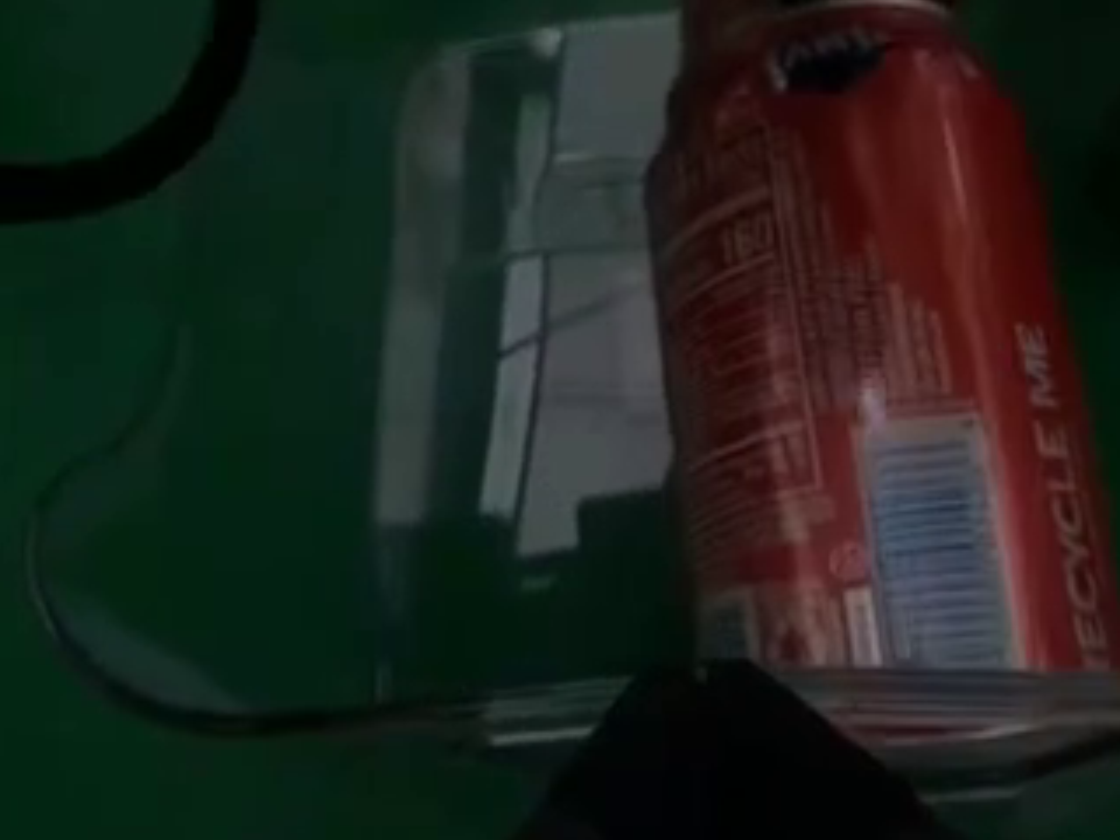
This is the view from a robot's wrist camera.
The true width of the red can located at x=887, y=488 is 5.3 cm.
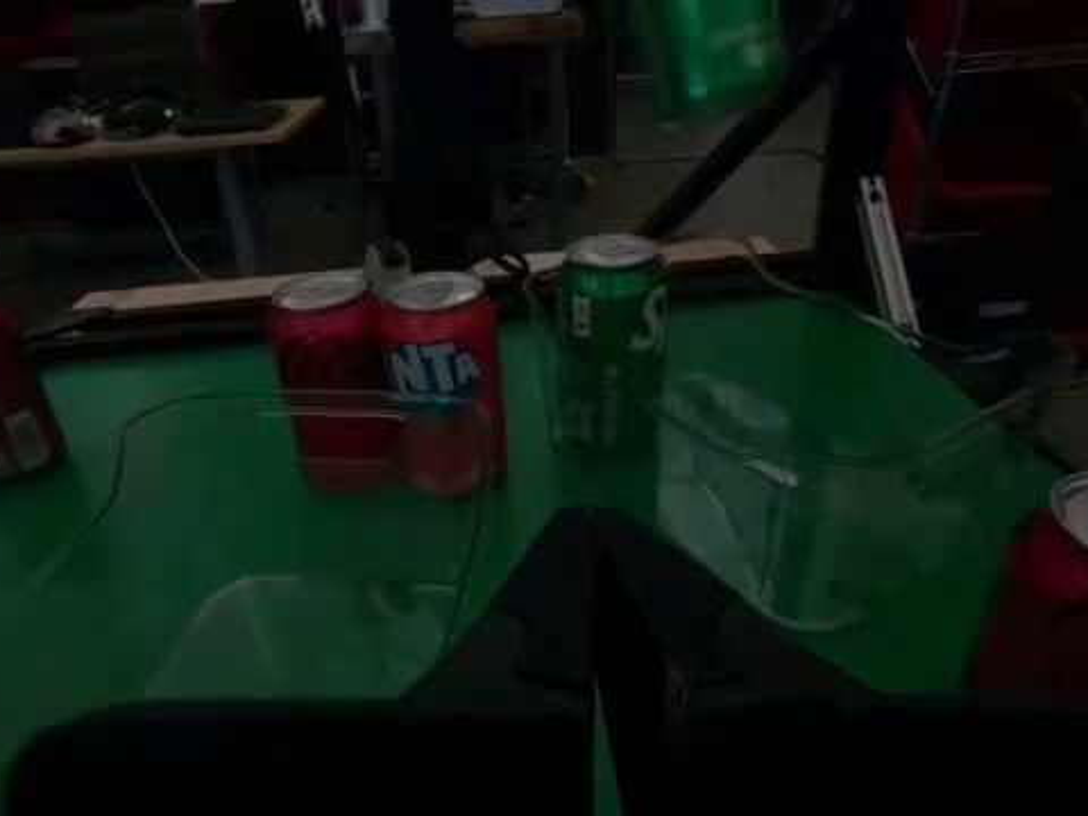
The true width of the green can located at x=610, y=279 is 6.6 cm.
